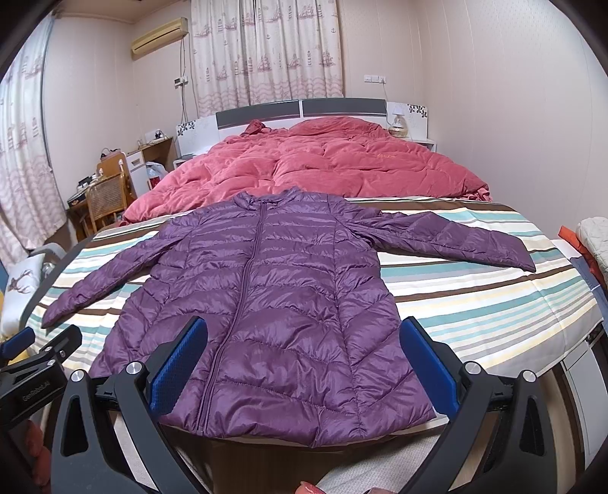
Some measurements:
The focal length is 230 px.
(1) I'd like the distance from the camera to pixel column 471, row 148.
Solution: About 144.3 centimeters.
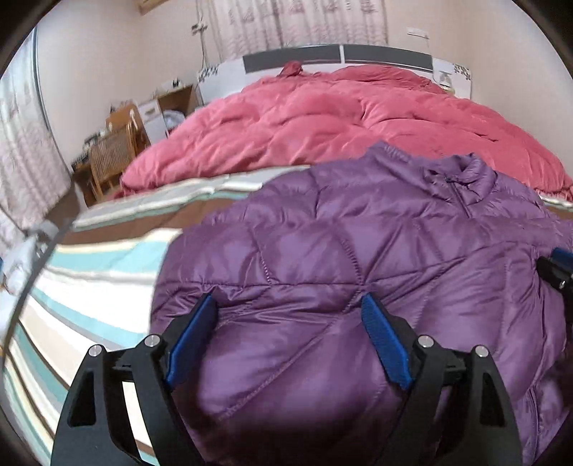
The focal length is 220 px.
(2) I'd like the distance from the camera to pixel column 150, row 262.
Solution: About 21.4 centimeters.
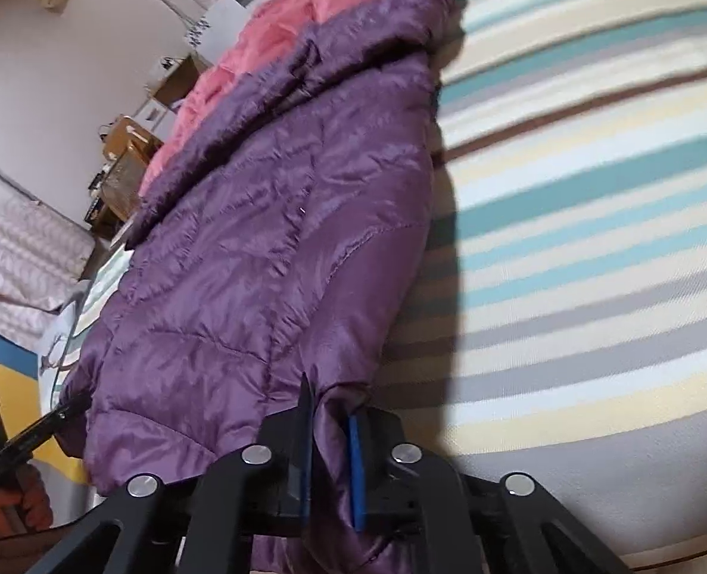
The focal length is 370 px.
(3) I'd like the distance from the camera to pixel column 92, row 84.
Solution: About 191.5 centimeters.
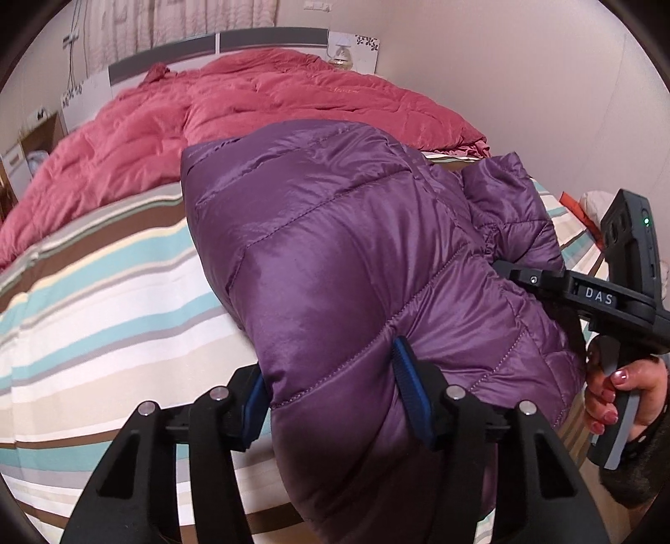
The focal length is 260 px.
(4) I'd like the distance from the camera to pixel column 395, row 104.
Solution: About 83.1 centimeters.
